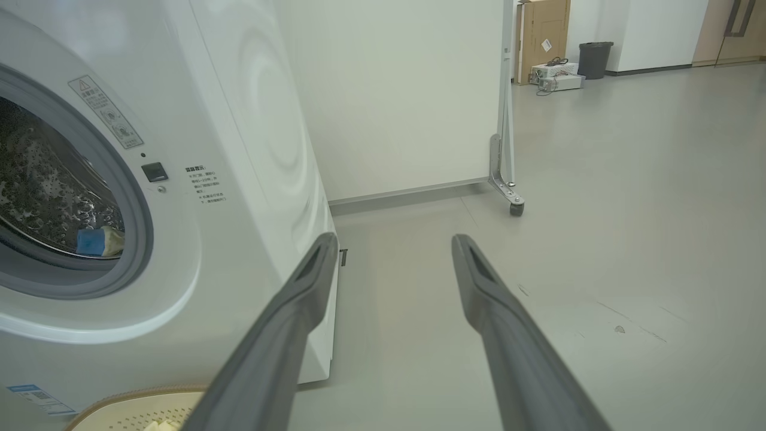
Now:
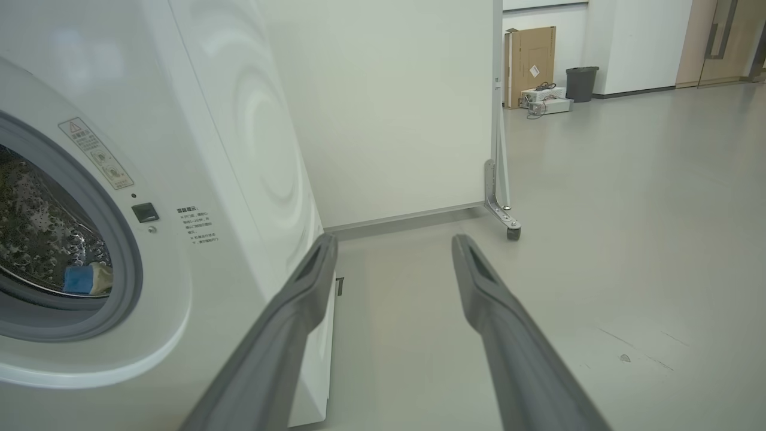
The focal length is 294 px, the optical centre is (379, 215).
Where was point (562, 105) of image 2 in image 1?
[574, 81]
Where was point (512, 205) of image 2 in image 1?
[517, 182]
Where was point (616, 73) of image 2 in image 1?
[631, 50]
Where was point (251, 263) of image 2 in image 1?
[257, 224]
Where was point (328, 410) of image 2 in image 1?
[331, 370]
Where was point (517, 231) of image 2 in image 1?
[520, 206]
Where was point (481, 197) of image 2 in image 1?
[486, 173]
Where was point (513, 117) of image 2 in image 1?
[522, 93]
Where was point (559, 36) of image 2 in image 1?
[574, 9]
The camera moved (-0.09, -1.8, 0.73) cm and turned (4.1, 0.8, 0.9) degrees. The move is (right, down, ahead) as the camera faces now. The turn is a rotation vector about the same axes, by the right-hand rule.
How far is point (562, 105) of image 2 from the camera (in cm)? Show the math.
Same point in image 1: (574, 81)
Lens distortion: small
Without the rotation = (574, 81) rotated by (-4.1, -0.8, -0.9) degrees = (561, 104)
Disparity in x = 561 − 562 = -1 px, too small to triangulate
Depth ≈ 258.8 cm
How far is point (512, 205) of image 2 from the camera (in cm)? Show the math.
Same point in image 1: (517, 182)
Lens distortion: small
Without the rotation = (517, 182) rotated by (-4.1, -0.8, -0.9) degrees = (511, 201)
Disparity in y = 201 − 205 = -4 px, too small to triangulate
Depth ≈ 120.7 cm
